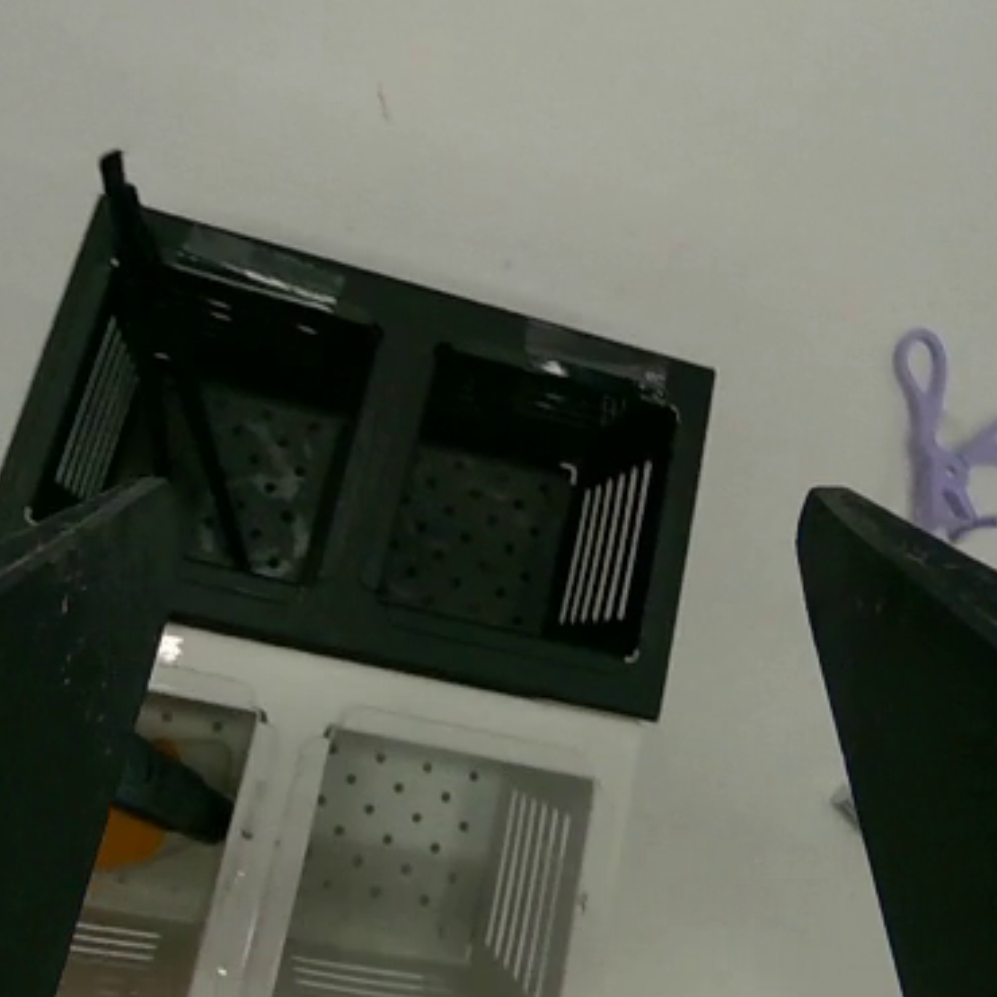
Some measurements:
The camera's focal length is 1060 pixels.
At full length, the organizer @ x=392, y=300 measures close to 0.184 meters.
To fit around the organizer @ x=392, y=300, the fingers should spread 0.104 meters.
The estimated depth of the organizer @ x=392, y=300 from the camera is 0.300 meters.
